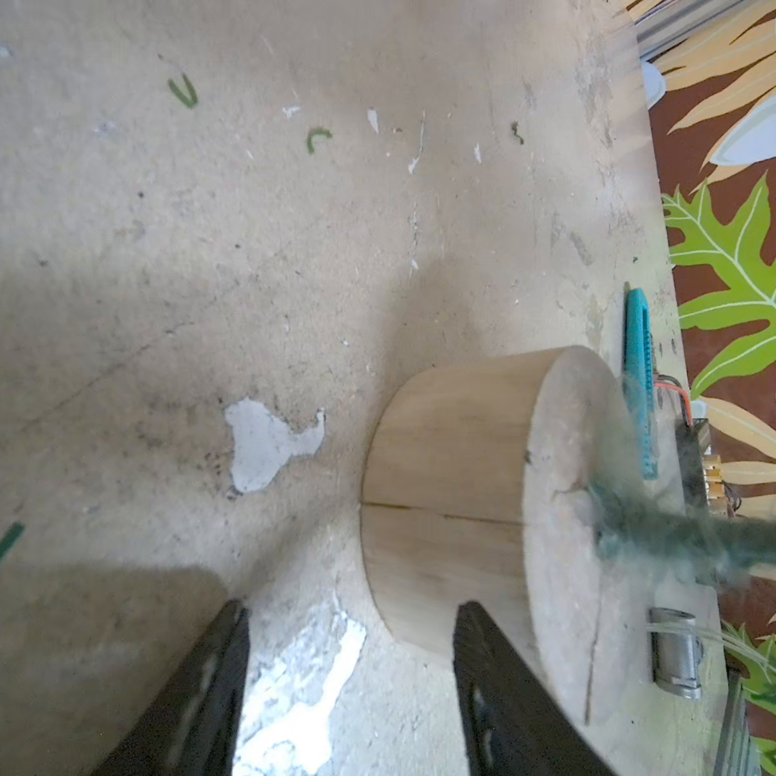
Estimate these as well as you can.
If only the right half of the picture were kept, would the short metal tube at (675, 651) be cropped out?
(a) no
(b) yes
a
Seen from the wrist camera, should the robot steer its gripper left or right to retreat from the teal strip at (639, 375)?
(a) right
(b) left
b
